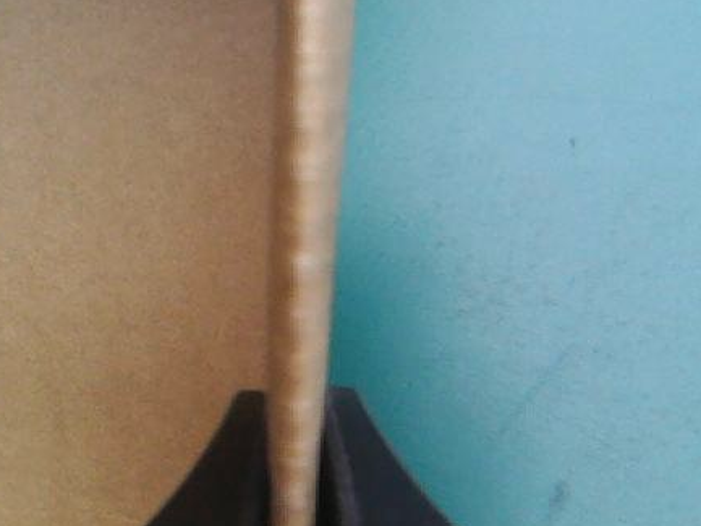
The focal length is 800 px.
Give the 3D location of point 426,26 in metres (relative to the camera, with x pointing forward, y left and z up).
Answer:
(0.363, -0.034, 0.107)

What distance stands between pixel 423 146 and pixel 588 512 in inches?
6.40

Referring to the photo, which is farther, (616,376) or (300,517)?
(616,376)

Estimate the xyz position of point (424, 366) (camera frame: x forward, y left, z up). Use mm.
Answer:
(340, -31, -43)

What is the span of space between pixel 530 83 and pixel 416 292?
0.10 m

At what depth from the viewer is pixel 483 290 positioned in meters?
0.34

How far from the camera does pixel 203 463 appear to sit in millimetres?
95

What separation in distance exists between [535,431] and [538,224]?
8.5 centimetres

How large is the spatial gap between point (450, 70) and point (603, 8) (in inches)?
2.70

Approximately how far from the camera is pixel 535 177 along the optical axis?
347mm

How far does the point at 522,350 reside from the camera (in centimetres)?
33.7

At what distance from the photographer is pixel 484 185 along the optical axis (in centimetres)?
34.9

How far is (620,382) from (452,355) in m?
0.07

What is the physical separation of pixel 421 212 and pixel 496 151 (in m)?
0.04

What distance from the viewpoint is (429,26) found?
1.190 ft

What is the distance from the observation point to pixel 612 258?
0.34 meters

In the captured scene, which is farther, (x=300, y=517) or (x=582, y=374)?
(x=582, y=374)

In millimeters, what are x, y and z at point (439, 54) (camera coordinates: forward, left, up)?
(360, -40, 94)

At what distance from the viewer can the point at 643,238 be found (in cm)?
33.8

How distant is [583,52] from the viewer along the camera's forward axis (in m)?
0.35

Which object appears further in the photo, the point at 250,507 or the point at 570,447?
the point at 570,447
